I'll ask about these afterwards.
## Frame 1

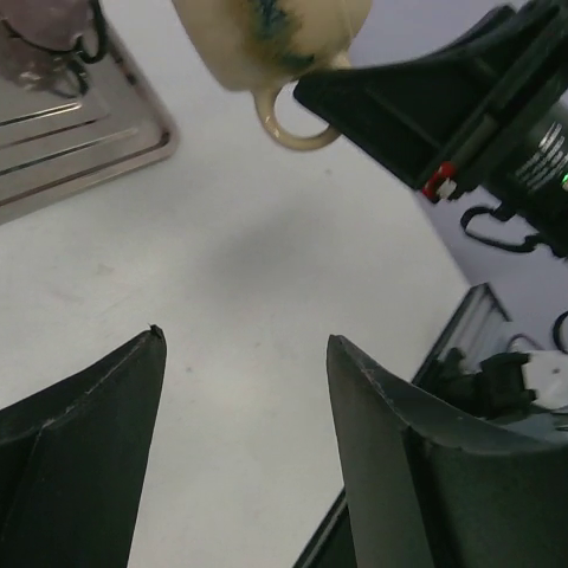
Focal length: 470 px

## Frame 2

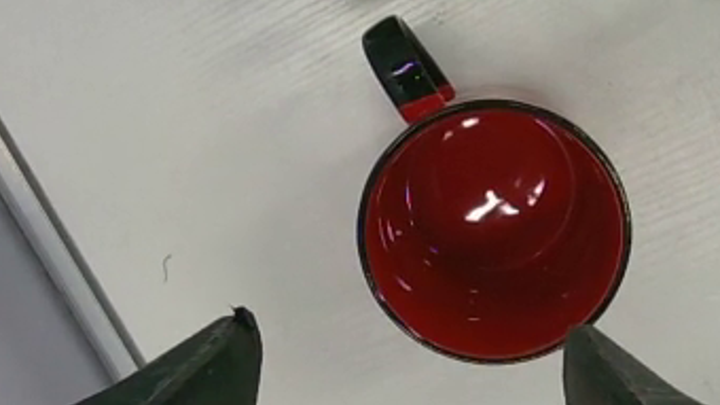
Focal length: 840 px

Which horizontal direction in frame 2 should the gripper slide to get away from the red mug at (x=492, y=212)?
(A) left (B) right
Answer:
(A) left
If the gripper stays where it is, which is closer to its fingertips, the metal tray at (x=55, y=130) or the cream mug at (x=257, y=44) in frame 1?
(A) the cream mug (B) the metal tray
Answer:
(A) the cream mug
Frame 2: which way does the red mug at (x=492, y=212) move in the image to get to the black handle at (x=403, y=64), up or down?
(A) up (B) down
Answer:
(A) up
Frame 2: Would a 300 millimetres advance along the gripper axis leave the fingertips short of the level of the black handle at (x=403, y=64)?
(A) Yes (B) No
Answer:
(B) No
